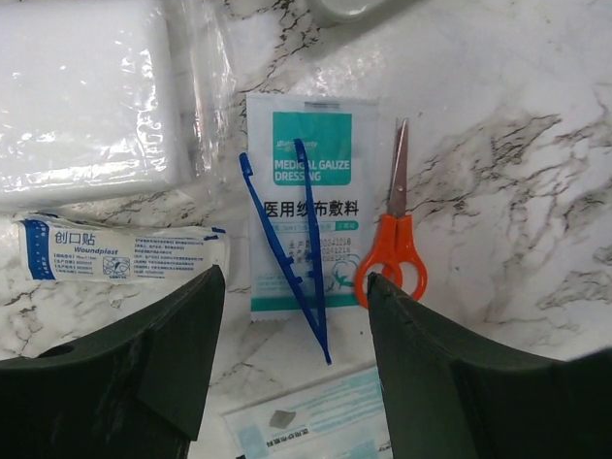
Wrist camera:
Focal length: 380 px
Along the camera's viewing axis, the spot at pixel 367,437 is 20.4 cm out.
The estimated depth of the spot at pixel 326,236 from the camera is 17.9 cm.
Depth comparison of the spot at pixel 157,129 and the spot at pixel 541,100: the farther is the spot at pixel 541,100.
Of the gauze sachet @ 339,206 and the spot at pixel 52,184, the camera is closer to the spot at pixel 52,184.
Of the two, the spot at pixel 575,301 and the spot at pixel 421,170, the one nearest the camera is the spot at pixel 421,170.
